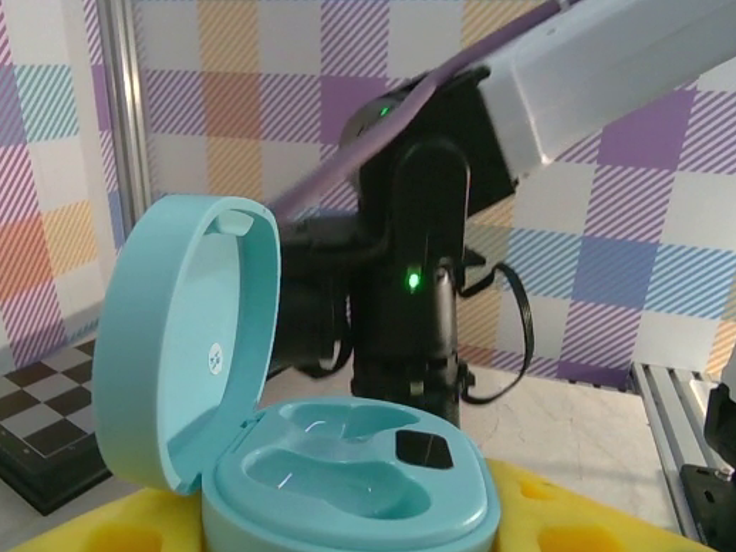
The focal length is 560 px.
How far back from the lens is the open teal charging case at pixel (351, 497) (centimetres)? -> 7.1
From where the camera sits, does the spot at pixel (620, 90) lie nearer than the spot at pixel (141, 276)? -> no
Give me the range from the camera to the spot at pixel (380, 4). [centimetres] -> 68.7
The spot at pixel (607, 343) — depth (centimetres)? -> 74.4
